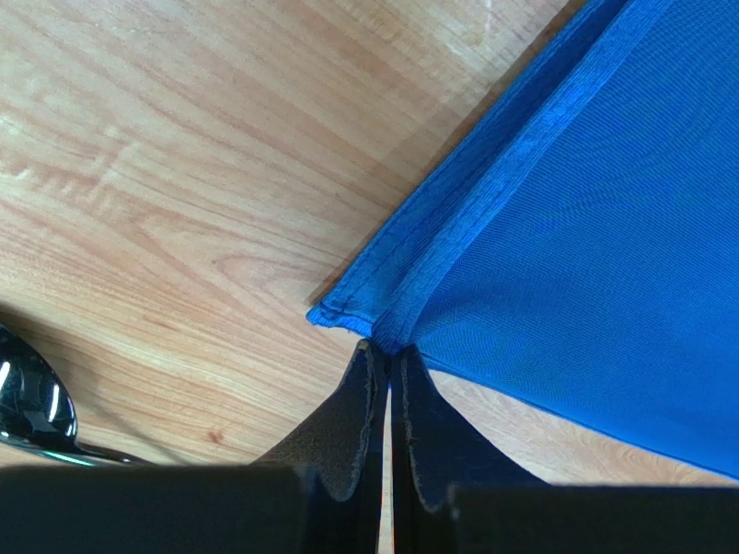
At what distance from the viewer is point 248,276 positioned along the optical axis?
145 mm

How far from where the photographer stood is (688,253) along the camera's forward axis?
147mm

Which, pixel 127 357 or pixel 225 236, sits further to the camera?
pixel 127 357

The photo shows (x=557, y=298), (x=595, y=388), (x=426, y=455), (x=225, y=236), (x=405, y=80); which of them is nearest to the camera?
(x=426, y=455)

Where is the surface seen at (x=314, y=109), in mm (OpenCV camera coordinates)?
(-10, -31, 112)

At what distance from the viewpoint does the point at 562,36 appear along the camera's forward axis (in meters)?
0.103

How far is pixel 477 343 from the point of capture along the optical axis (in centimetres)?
16.8

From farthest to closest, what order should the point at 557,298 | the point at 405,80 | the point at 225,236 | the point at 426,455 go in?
1. the point at 557,298
2. the point at 225,236
3. the point at 405,80
4. the point at 426,455

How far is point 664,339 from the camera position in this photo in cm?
17.3

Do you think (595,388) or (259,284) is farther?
(595,388)

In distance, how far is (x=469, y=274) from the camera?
0.483 ft

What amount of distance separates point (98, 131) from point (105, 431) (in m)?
0.118

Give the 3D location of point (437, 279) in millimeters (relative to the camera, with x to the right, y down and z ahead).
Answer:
(17, 1, 143)

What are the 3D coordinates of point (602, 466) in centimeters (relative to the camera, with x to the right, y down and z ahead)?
(9.3, 7.6, 23.4)

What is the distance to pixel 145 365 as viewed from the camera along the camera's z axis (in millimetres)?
170

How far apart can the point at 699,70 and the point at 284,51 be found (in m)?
0.077

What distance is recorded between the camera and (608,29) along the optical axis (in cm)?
10.2

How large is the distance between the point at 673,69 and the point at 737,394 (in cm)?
13.8

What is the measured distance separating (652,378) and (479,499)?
0.589 ft

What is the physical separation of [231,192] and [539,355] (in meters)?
0.102

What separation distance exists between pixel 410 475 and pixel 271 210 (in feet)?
0.244

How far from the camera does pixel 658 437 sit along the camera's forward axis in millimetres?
219

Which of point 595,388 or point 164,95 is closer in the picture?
point 164,95
